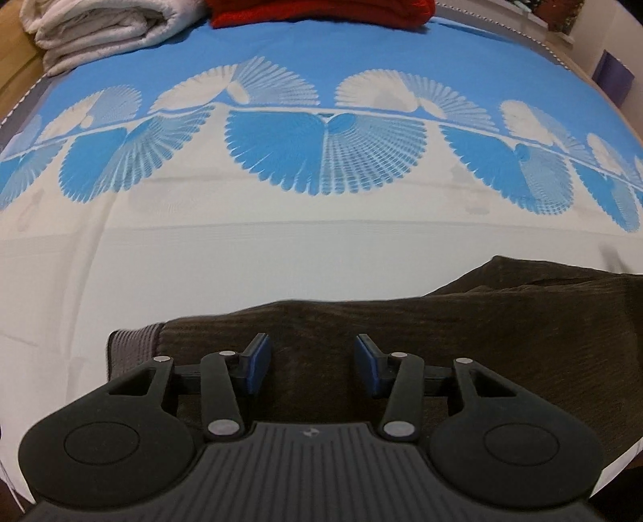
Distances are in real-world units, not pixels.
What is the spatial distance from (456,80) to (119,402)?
65.2cm

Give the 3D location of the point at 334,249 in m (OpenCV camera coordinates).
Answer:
(0.019, -0.018, 0.279)

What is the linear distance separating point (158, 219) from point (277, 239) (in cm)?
13.4

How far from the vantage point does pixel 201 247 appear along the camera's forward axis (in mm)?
274

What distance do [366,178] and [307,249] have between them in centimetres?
11.2

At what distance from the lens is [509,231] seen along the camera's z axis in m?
0.298

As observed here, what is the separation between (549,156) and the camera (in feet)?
1.231

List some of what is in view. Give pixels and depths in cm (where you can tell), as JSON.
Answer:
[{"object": "dark brown pants", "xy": [461, 333], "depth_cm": 16.7}, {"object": "folded white blanket", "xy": [105, 28]}, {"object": "bed", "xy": [168, 257], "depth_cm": 26.8}, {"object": "red folded cloth", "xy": [321, 10]}]

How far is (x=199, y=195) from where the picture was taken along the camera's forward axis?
301mm

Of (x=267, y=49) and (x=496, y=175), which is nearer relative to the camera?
(x=496, y=175)

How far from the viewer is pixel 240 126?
35.1 cm

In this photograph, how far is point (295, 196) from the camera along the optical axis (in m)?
0.305

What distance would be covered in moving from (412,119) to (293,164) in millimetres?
199

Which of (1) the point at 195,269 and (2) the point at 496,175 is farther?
(2) the point at 496,175

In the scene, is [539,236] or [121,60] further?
[121,60]

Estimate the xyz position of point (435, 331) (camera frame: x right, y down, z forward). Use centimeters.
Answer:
(7.4, 3.8, 16.7)

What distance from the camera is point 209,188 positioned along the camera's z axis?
0.305 metres

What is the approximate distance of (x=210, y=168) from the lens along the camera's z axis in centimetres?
31.8
